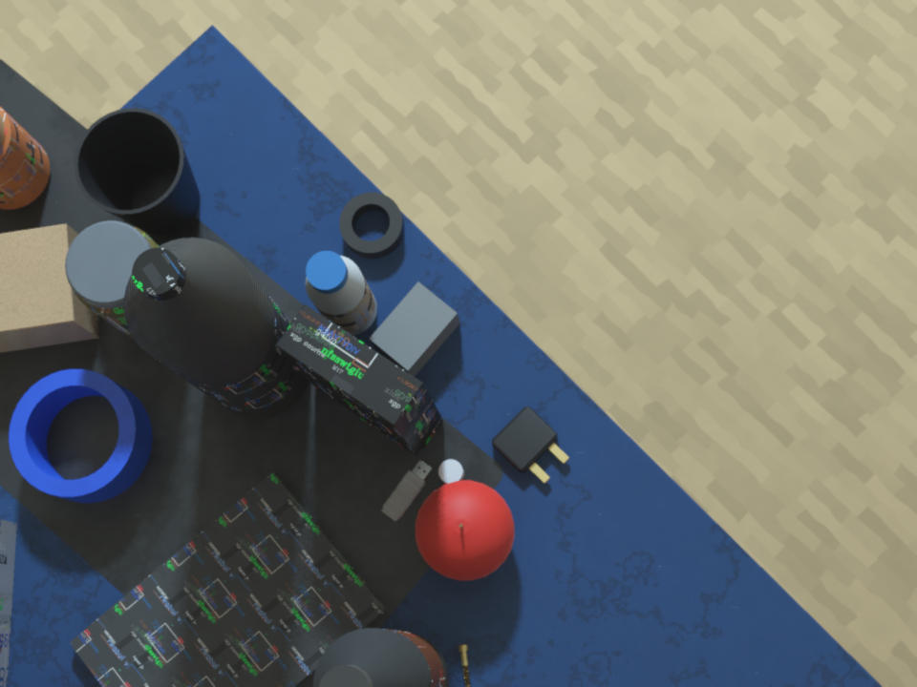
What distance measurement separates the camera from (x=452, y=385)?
1.186 meters

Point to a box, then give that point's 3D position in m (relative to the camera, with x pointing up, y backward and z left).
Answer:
(361,380), at (-0.026, -1.019, 0.068)

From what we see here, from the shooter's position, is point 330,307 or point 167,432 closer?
point 330,307

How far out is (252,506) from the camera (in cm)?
116.1

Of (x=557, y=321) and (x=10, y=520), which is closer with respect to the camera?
(x=10, y=520)

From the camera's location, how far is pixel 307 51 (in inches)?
82.34

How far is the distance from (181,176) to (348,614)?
36.6 centimetres

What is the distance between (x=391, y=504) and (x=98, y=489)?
0.230m

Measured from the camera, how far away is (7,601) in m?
1.164

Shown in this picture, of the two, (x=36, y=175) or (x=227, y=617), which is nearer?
(x=227, y=617)

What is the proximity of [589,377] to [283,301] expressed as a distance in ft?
2.702

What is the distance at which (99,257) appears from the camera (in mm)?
1089

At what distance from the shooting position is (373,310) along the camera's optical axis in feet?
3.897

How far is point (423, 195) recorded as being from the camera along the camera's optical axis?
6.673ft

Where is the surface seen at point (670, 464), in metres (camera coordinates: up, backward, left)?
(-0.161, -1.932, -0.281)

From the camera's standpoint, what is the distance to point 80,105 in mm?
2099

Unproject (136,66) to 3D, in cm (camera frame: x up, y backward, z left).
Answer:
(40.2, -210.6, 46.7)

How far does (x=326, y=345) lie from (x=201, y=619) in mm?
270
